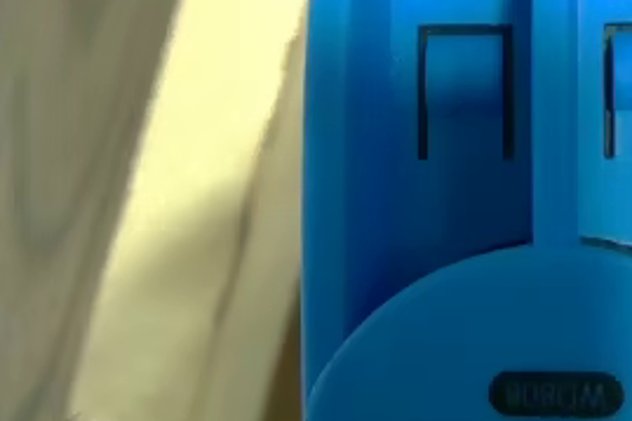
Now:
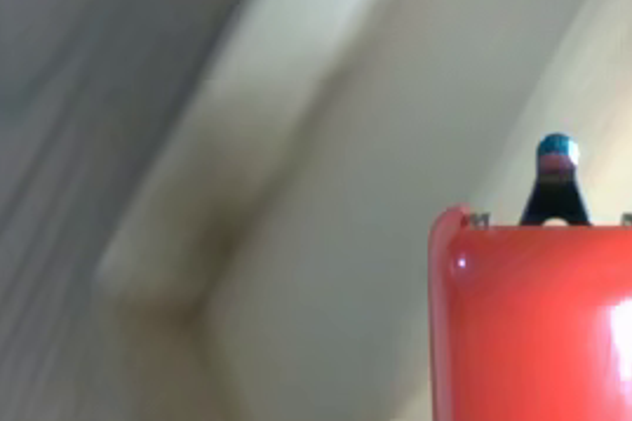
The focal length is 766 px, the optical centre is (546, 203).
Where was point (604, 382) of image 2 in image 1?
moved
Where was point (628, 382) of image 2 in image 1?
moved
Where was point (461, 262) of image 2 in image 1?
moved
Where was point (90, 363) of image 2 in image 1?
out of view
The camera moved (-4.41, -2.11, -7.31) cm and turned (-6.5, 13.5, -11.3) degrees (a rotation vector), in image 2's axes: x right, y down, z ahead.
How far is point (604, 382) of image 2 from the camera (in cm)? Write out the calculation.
Same point in image 1: it moved, so can't triangulate
Depth by eye ≈ 6.3 cm
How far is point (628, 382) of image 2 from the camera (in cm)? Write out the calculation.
Same point in image 1: it moved, so can't triangulate
Depth by eye ≈ 6.3 cm
